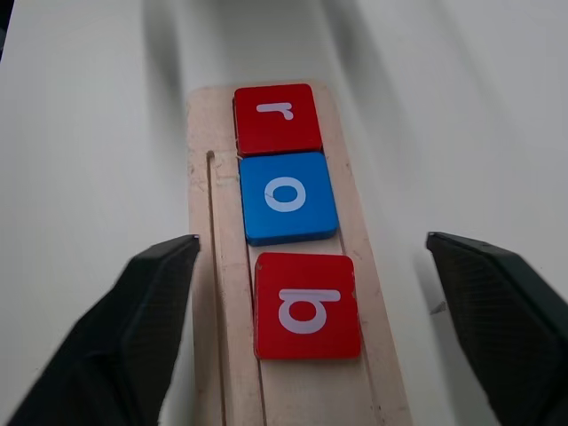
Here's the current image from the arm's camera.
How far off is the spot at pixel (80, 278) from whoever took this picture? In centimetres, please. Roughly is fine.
Somewhere near 11cm.
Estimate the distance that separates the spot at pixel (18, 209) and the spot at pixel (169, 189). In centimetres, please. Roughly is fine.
The distance is about 5cm.
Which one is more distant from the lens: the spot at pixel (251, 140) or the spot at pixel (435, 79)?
The spot at pixel (435, 79) is further.
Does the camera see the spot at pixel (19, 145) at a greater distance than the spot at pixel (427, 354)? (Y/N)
Y.
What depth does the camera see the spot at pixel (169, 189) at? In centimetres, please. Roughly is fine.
That's 12cm.
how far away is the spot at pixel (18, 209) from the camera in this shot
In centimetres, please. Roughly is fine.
12cm or so.
